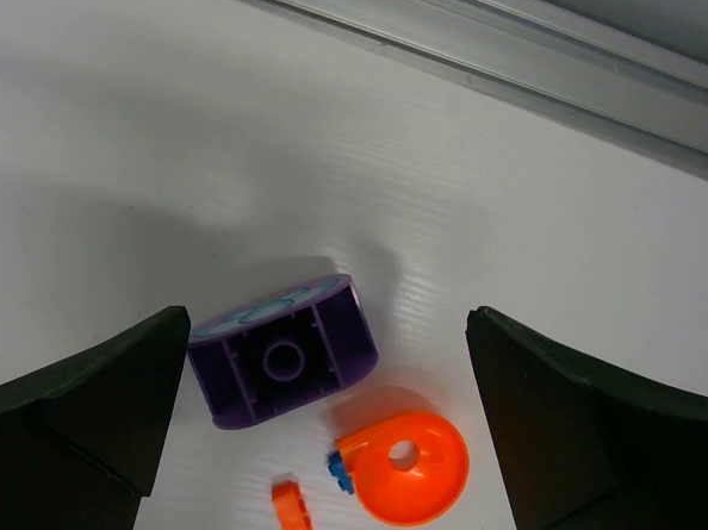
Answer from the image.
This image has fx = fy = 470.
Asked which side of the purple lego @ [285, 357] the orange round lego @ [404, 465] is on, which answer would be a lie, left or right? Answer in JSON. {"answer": "left"}
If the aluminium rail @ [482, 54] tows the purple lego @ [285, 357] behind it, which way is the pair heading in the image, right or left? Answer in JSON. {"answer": "right"}
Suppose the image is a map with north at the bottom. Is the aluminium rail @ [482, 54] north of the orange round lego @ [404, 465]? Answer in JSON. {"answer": "no"}
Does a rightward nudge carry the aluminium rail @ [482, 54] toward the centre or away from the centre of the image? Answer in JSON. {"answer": "away from the centre"}
